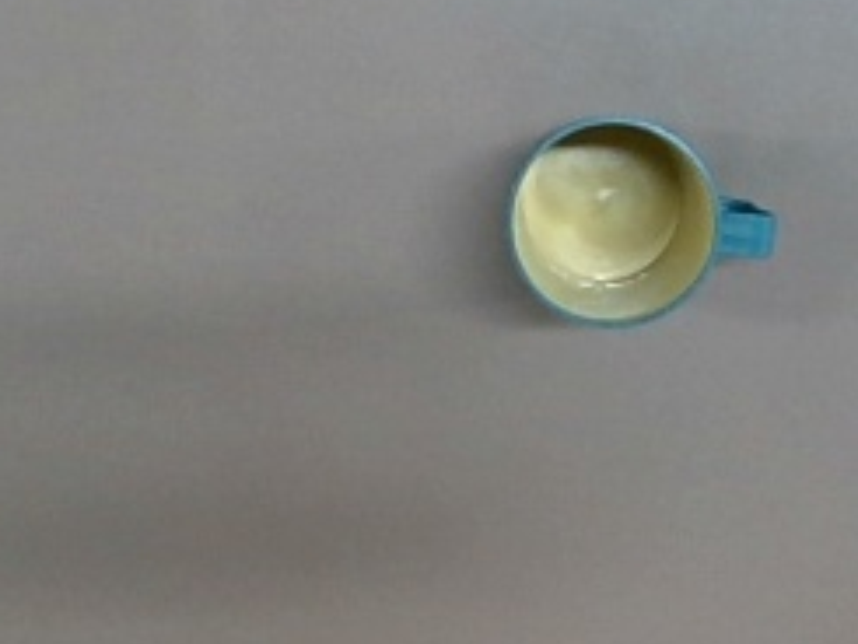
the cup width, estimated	0.092 m
